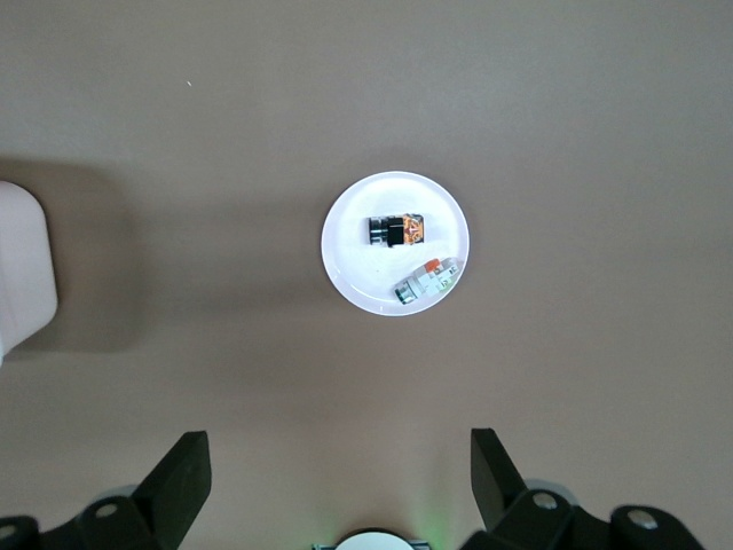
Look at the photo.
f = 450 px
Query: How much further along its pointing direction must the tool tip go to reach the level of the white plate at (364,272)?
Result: 420 millimeters.
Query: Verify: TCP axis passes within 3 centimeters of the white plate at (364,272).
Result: yes
